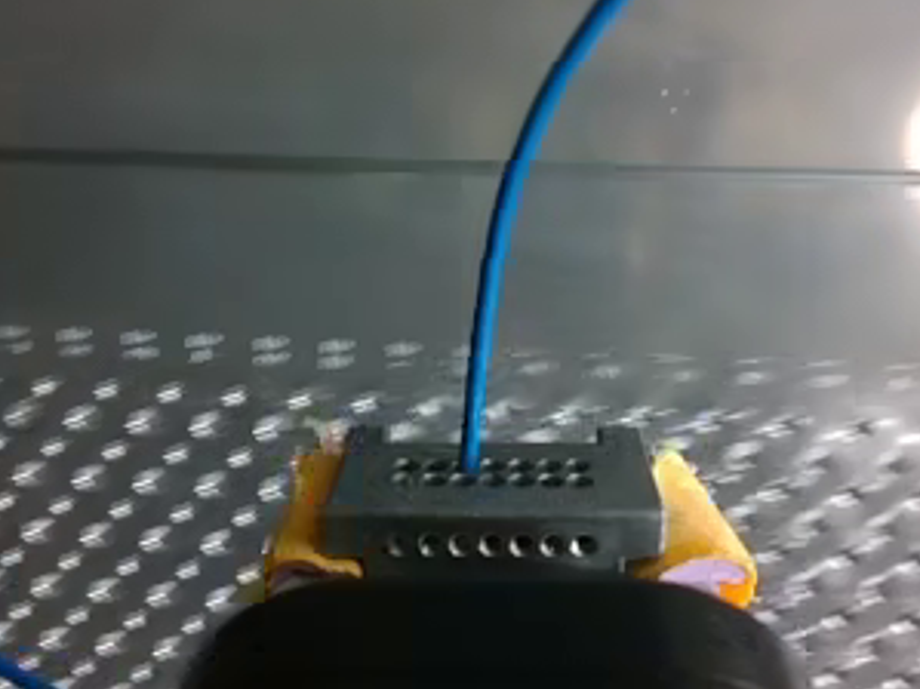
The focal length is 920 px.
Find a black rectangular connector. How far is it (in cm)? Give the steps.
Location: (558, 512)
Edge pixels: (330, 502), (660, 502)
Apparent span = 660 - 330 = 330 px
Physical span: about 3.9 cm
Distance = focal length * physical span / apparent span = 920 * 3.9 / 330 = 10.9 cm
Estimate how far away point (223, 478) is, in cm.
28.6
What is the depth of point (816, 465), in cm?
26.5
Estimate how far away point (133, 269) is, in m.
0.27
